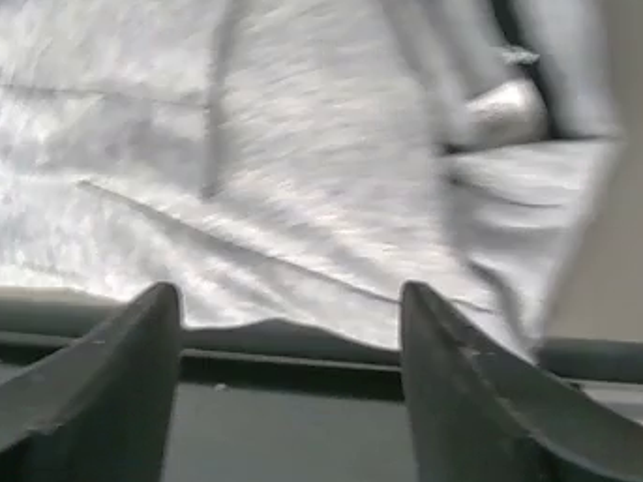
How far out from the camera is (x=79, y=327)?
12.67 inches

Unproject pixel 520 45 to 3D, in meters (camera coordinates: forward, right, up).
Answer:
(0.202, 0.055, 0.054)

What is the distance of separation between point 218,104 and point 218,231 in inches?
1.93

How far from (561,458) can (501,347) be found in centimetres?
4.3

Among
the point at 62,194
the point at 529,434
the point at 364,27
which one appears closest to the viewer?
the point at 529,434

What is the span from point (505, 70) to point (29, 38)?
5.76 inches

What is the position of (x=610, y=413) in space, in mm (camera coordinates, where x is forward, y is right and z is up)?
(86, 33, -20)

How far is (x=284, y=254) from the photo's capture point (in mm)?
255

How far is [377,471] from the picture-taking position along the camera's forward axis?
0.33 meters

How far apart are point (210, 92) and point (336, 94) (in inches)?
1.54

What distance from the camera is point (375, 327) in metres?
0.27

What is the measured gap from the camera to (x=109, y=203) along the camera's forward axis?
10.19 inches

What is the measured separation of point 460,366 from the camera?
0.10 metres

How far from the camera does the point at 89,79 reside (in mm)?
229

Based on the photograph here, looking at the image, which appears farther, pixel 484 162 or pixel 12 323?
pixel 12 323

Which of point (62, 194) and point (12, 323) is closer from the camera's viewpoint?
point (62, 194)

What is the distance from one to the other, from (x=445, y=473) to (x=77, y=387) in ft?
0.17

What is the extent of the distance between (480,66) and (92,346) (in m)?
0.14

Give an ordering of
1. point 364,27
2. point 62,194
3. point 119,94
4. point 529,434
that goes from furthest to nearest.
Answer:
point 62,194, point 119,94, point 364,27, point 529,434

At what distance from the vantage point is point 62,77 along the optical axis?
0.23 m

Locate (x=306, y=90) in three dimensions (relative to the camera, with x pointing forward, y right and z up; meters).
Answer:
(0.219, -0.005, 0.045)

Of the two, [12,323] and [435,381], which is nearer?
[435,381]

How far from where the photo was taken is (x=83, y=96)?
233 millimetres
